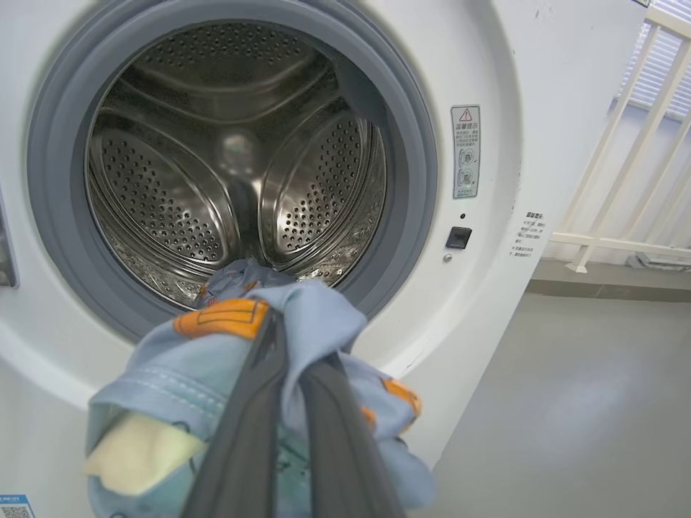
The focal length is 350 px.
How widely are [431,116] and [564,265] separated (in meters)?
1.341

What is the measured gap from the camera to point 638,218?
4.421 ft

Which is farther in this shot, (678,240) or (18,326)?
(678,240)

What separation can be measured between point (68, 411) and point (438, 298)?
1.242 feet

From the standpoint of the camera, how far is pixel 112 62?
19.9cm

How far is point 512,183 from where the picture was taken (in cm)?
32.3

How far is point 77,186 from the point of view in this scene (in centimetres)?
23.8

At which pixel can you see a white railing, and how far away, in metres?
[656, 143], 1.224 metres

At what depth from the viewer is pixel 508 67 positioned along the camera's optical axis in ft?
0.888

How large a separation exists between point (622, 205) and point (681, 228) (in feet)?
1.127

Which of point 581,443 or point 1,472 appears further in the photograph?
point 581,443

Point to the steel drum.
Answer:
(230, 186)

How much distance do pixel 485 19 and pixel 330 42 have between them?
11.4cm

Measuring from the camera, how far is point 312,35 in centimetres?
23.2

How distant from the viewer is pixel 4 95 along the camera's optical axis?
0.618 feet

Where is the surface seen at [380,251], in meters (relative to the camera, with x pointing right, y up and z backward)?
(0.033, 0.008, -0.356)

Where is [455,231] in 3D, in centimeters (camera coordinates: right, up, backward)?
(10.3, 2.6, -34.5)

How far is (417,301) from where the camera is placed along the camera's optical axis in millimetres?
372

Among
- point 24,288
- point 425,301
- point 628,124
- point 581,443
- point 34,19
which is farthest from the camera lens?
point 628,124
